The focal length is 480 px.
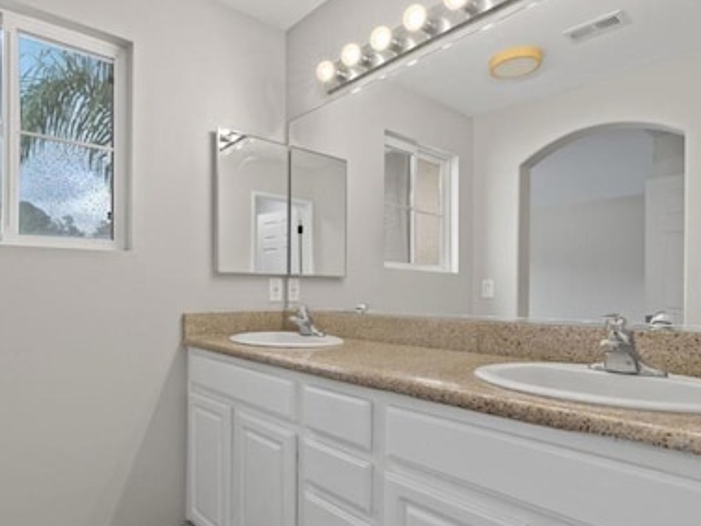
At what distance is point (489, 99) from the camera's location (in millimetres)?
1685

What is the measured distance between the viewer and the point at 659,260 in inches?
51.8

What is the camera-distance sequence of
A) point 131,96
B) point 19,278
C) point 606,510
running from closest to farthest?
point 606,510, point 19,278, point 131,96

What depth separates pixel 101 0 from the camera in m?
1.74

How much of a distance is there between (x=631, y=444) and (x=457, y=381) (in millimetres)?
352

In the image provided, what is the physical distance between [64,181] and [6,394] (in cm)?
80

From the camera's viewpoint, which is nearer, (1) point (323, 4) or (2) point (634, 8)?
(2) point (634, 8)

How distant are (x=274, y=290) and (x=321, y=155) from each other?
0.66 metres

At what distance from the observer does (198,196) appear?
200 cm

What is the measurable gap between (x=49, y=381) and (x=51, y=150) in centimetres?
85

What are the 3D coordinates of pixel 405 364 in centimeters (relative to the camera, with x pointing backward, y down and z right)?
(-133, 28, 14)

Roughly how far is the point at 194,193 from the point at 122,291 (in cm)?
53

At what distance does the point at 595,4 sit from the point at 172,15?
152 centimetres

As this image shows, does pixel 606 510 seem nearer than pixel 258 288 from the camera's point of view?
Yes

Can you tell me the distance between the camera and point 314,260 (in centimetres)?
226

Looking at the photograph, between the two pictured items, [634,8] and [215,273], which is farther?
[215,273]

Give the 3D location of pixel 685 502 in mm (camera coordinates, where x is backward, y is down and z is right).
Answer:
(-726, 335, 453)

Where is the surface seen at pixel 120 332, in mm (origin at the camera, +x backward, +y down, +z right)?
(-1703, 267, -882)

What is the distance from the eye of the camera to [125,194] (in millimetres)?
1813

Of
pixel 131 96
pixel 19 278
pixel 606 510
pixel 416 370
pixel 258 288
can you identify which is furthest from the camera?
pixel 258 288

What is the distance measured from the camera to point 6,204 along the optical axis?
153cm

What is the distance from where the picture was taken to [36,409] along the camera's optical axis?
1486 mm

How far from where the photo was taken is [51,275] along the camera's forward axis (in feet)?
5.06
